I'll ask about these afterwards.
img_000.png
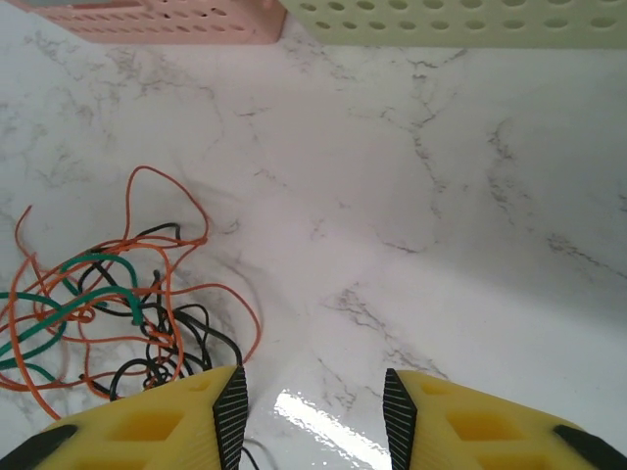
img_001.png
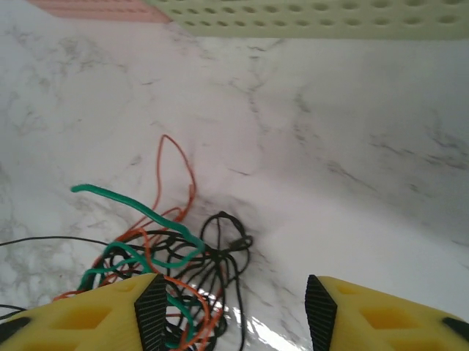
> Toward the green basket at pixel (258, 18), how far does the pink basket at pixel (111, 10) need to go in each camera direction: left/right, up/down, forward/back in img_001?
Right: 126 mm / down: 52 mm / back: 79 mm.
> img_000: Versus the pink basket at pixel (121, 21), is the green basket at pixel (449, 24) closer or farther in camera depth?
Closer.
